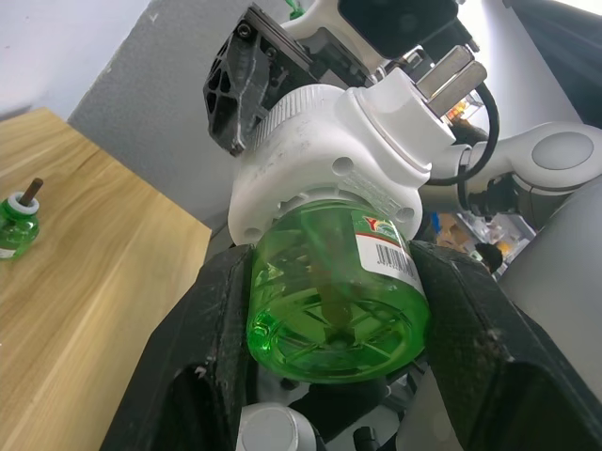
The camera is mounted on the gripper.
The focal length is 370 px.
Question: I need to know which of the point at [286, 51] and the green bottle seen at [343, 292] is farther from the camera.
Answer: the point at [286, 51]

